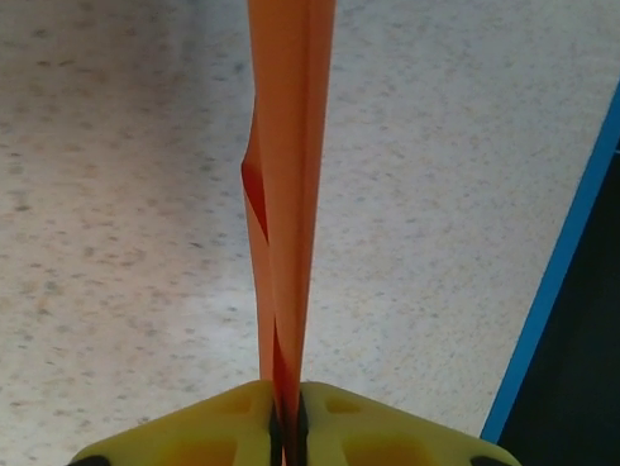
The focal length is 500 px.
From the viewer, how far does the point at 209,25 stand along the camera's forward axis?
0.165 meters

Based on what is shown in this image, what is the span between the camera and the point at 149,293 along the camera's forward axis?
7.22 inches

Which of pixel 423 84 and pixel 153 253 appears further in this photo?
pixel 423 84

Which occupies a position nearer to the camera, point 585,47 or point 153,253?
point 153,253

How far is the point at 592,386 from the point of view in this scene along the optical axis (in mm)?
514

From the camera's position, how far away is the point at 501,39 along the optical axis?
294mm

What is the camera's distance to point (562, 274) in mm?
534

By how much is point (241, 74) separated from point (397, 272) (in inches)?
6.45

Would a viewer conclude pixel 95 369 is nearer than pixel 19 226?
No

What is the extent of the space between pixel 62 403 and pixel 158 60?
4.90 inches

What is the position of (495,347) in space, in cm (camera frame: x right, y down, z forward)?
(16.4, 10.2, 45.1)

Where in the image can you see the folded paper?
[290,103]

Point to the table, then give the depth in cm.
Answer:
(39, 166), 14.2 cm

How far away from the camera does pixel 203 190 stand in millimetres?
185

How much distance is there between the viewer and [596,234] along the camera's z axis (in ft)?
1.722

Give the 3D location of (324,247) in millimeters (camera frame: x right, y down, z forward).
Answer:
(7, 7, 245)

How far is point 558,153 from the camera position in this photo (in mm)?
408
